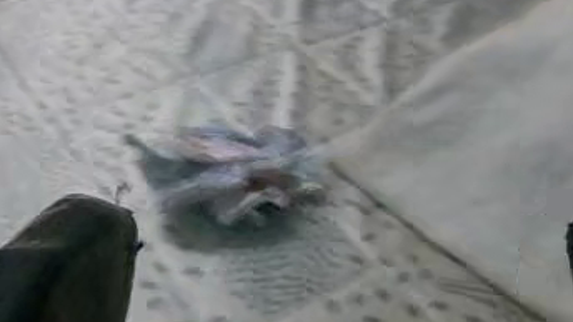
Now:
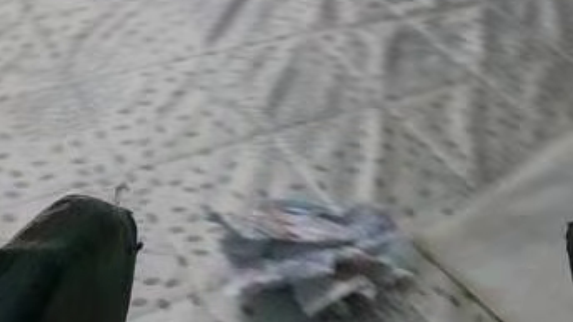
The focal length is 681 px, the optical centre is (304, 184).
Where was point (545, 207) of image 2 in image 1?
[439, 114]
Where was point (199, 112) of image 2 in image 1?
[120, 62]
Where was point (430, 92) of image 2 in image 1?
[343, 35]
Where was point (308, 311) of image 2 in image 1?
[224, 221]
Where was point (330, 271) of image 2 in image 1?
[243, 183]
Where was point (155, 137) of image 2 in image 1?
[79, 86]
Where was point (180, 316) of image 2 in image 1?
hidden
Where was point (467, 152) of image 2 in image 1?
[378, 85]
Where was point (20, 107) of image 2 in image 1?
out of view
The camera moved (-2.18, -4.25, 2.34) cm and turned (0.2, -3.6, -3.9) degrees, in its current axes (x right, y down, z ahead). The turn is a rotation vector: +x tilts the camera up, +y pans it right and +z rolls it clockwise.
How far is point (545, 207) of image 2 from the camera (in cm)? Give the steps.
In image 1: (439, 114)
Lens distortion: small
Without the rotation = (439, 114) rotated by (-0.2, 3.6, 3.9) degrees = (488, 126)
Disparity in y = 126 − 207 = -81 px
Pixels from centre = 126 − 184 = -58 px
Depth = (focal length × move down − pixels from centre × move ahead) / disparity = (681 × (-4.25) − (-58) × 2.34) / (-81) = (-2894.25 − (-135.72)) / (-81) = -2758.53 / (-81) = 34.1 cm
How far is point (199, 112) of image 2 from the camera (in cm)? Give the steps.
In image 1: (120, 62)
Lens distortion: small
Without the rotation = (120, 62) rotated by (-0.2, 3.6, 3.9) degrees = (174, 56)
Disparity in y = 56 − 112 = -56 px
Pixels from centre = 56 − 184 = -128 px
Depth = (focal length × move down − pixels from centre × move ahead) / disparity = (681 × (-4.25) − (-128) × 2.34) / (-56) = (-2894.25 − (-299.52)) / (-56) = -2594.73 / (-56) = 46.3 cm
